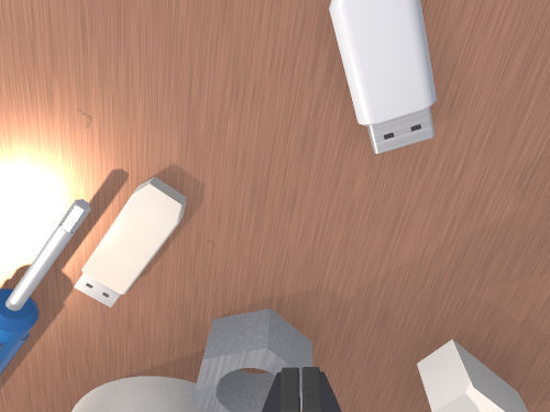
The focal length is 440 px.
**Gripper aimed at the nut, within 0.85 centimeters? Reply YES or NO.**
NO

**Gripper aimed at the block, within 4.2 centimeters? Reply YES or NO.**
NO

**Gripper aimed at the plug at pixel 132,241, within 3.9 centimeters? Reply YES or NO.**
NO

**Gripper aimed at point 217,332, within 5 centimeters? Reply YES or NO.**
YES

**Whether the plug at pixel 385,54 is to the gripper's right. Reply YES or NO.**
YES

